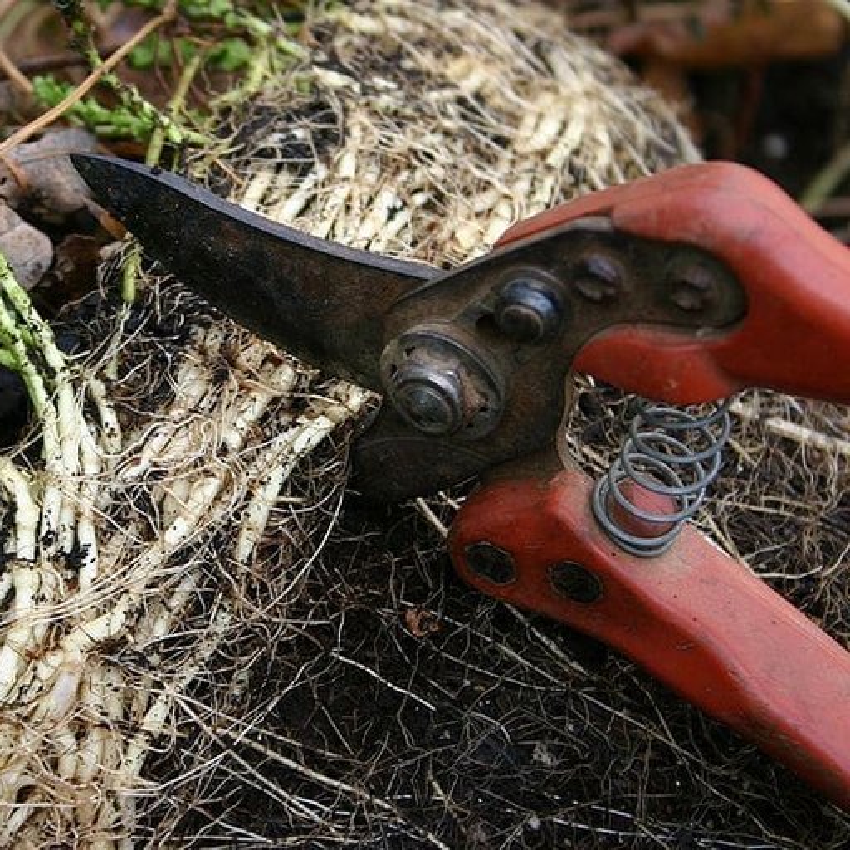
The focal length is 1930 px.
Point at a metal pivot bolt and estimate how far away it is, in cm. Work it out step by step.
Position in the image: (440, 385)
Edges: (385, 347), (495, 424)
Span in the image = √((495 - 385)² + (424 - 347)²) = 134 px
Actual span ≈ 2.0 cm
Depth = focal length · actual span / span in the image = 1930 · 2.0 / 134 = 28.8 cm
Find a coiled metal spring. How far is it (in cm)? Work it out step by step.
Position in the image: (659, 477)
Edges: (616, 543), (722, 402)
Span in the image = √((722 - 616)² + (543 - 402)²) = 176 px
Actual span ≈ 2.7 cm
Depth = focal length · actual span / span in the image = 1930 · 2.7 / 176 = 29.6 cm
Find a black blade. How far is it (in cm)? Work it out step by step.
Position in the image: (261, 268)
Edges: (72, 158), (384, 341)
Span in the image = √((384 - 72)² + (341 - 158)²) = 362 px
Actual span ≈ 5.5 cm
Depth = focal length · actual span / span in the image = 1930 · 5.5 / 362 = 29.3 cm
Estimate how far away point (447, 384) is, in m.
0.281
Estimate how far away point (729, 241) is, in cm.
25.5
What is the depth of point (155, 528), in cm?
30.7
